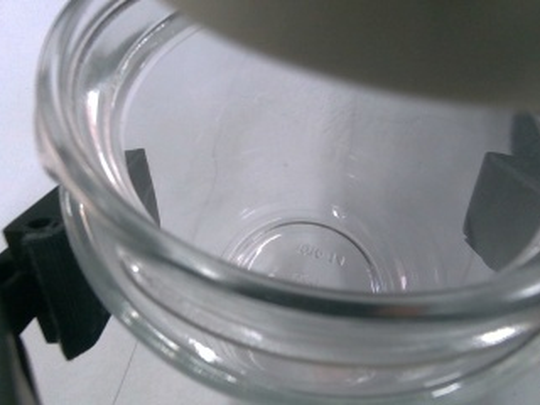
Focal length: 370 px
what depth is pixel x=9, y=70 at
27.2 centimetres
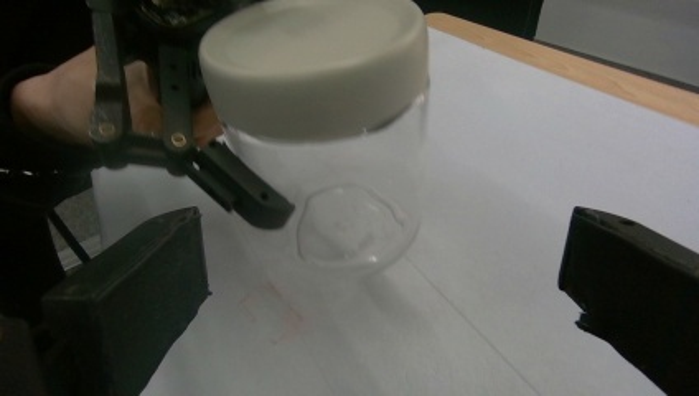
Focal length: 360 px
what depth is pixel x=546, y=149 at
32.9 centimetres
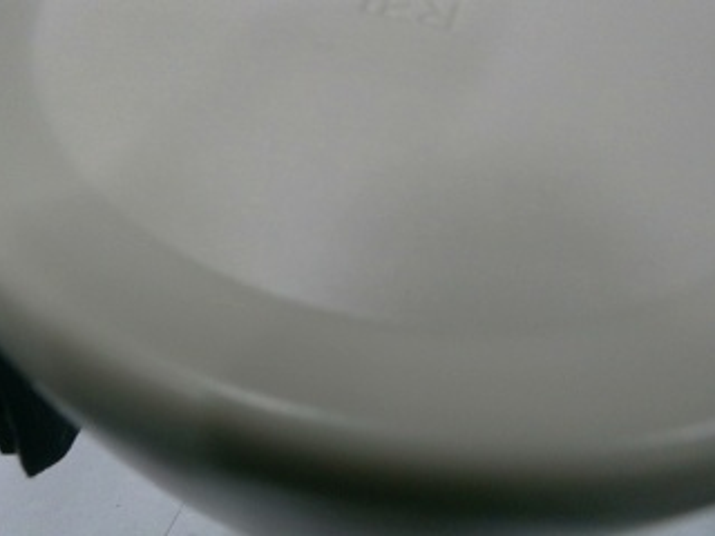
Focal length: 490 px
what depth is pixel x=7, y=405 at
6.8 centimetres
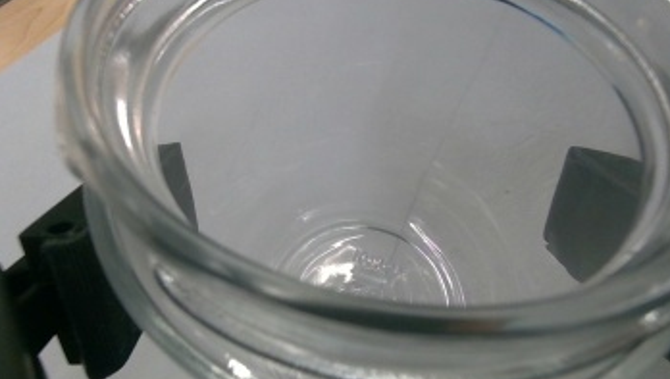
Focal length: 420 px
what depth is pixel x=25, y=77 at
29.2 centimetres
